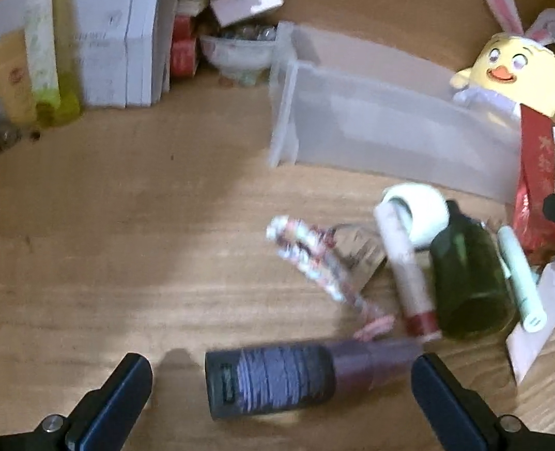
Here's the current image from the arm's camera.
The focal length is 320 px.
Query: Find the depth of the surface at (339,208). (Unit: centimetres) Number only.
Result: 20.5
Query: is the camera less than 8 centimetres away from the surface at (156,245)
Answer yes or no.
Result: no
Query: camera to the dark purple cylindrical bottle at (282,382) distance pls
(Unit: centimetres) Number only.
Result: 10.5
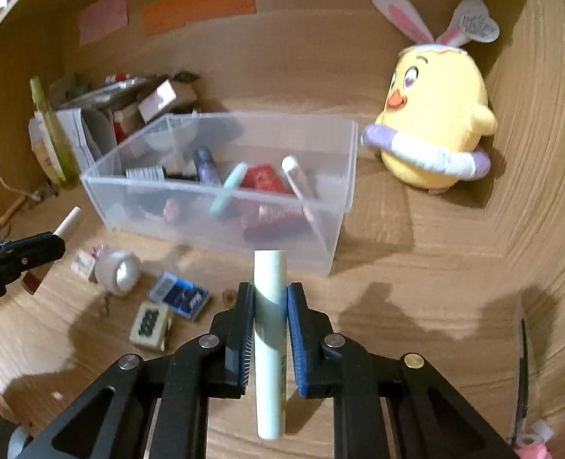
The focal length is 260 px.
Query: Find the depth of the pale stick at (270,339). (Unit: centimetres) Number only.
Result: 10.4
Query: is the camera less than 10 centimetres away from the surface at (306,269)
Answer yes or no.
Result: no
Query: camera to the surface at (100,271) distance pls
(Unit: centimetres) Number only.
Result: 17.1
